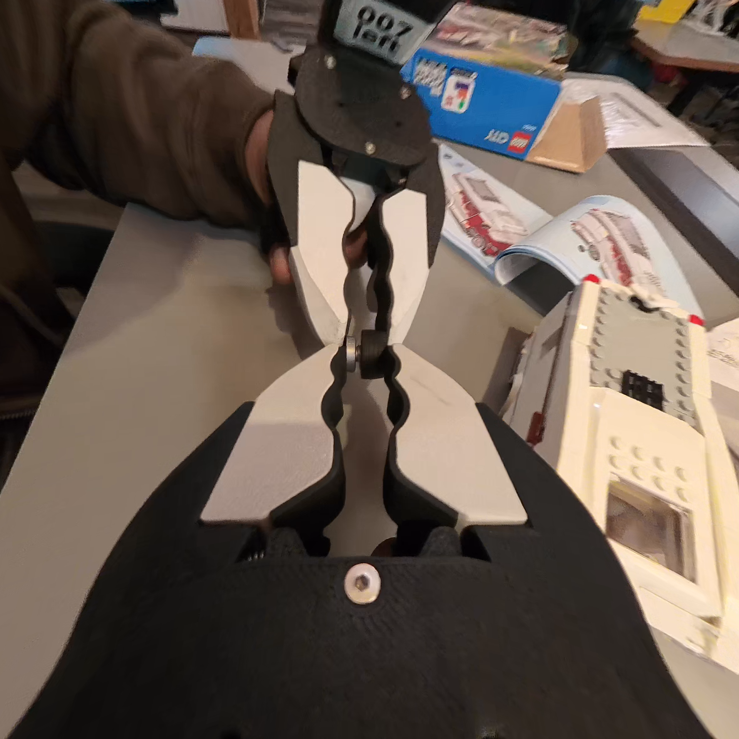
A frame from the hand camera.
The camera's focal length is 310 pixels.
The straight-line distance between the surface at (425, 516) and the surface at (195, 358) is 7.7 inches.
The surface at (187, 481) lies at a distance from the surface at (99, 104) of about 12.2 inches.
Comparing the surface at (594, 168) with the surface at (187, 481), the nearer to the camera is the surface at (187, 481).
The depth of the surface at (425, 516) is 2.7 inches.
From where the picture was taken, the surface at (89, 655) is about 1.8 inches away.
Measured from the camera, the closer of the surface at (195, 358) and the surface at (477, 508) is the surface at (477, 508).
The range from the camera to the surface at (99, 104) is 8.9 inches.
